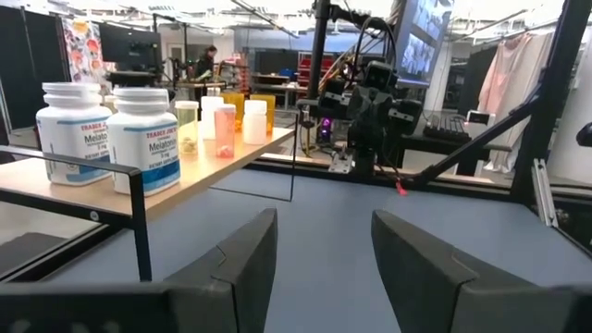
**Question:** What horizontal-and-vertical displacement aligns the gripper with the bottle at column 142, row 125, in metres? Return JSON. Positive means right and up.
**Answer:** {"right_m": -0.134, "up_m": 0.007}

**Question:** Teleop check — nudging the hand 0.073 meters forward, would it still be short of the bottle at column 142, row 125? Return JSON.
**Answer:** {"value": true}

